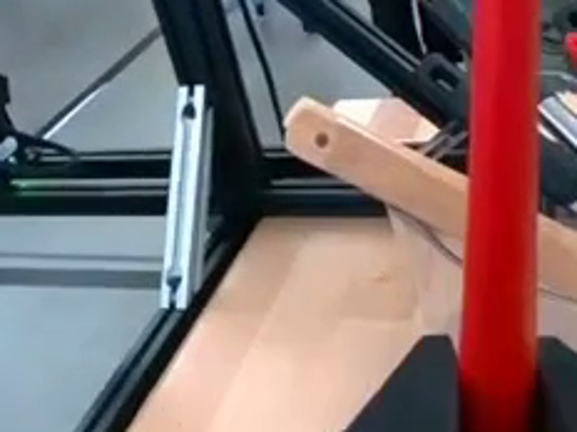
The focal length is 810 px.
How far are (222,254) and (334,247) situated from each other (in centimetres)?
8.0

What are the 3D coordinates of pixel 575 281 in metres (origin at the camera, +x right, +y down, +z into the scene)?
(0.128, 0.029, 0.344)

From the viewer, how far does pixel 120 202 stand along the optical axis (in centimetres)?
66.4

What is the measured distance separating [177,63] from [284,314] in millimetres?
187

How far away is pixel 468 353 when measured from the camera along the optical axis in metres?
0.090

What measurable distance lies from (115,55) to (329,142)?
3.147 m

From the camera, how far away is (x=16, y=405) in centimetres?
178.6

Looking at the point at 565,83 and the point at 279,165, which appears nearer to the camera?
the point at 565,83

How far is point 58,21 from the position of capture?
395.1cm

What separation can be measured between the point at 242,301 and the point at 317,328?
0.209 feet

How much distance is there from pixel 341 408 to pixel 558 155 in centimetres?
17.8

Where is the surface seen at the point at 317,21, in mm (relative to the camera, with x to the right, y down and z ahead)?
(19, -121, 506)

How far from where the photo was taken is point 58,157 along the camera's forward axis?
73.0 cm

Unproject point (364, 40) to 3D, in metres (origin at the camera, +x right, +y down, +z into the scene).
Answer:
(0.047, -0.106, 0.492)

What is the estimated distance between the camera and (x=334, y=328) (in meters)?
0.490

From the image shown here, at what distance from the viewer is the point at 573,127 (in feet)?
1.355

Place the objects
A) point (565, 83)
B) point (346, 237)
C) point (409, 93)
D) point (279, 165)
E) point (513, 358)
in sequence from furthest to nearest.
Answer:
point (279, 165), point (346, 237), point (409, 93), point (565, 83), point (513, 358)

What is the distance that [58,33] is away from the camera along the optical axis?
3807mm

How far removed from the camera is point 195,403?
467mm

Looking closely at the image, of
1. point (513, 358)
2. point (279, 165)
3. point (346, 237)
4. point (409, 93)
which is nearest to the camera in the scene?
point (513, 358)

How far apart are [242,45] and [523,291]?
52.7 cm

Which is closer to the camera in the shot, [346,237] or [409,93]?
[409,93]

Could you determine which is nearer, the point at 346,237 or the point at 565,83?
the point at 565,83
